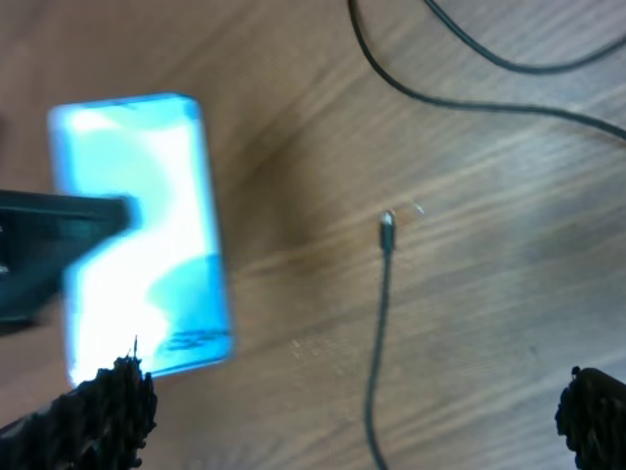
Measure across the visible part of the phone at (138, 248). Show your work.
Physical span: about 15.9 cm
Edges: (123, 99), (152, 375)
Span in the image = sqrt((152 - 123)^2 + (375 - 99)^2) = 278 px
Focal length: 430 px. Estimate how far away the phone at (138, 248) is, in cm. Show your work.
Depth = focal length * physical span / span in the image = 430 * 15.9 / 278 = 24.6 cm
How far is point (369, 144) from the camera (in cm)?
34.1
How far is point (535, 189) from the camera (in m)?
0.296
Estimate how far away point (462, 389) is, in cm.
33.2
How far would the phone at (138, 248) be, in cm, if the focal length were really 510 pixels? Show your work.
Depth = focal length * physical span / span in the image = 510 * 15.9 / 278 = 29.2 cm
